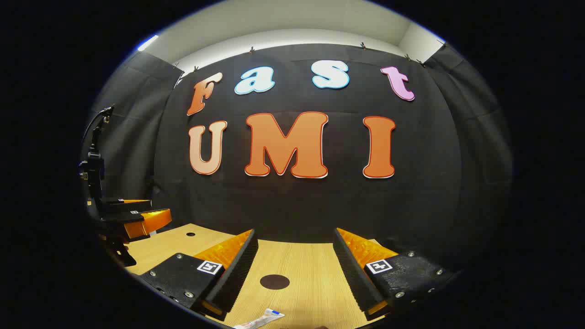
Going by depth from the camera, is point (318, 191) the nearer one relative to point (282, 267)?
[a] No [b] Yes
a
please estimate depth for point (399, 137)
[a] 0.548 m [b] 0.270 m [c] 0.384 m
a
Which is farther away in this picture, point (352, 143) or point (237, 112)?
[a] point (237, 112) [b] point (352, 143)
a
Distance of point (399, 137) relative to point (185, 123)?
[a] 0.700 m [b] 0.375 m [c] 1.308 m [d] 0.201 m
c
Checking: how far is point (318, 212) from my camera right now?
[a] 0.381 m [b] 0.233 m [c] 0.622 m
c
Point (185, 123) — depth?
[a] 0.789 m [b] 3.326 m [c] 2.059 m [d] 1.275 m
a
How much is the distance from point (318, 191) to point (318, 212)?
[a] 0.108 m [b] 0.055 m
a
